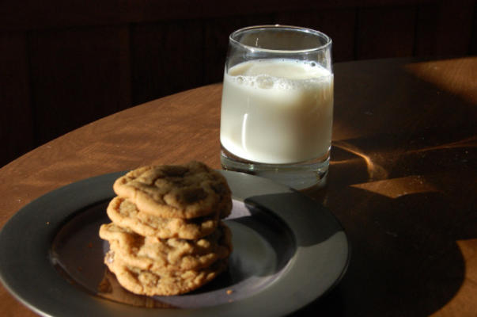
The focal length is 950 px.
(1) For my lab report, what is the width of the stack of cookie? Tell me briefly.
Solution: 7.8 centimeters wide.
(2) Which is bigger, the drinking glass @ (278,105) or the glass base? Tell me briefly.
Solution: Looks like the drinking glass.
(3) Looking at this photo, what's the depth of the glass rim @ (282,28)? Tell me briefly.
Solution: Somewhere near 65.3 centimeters.
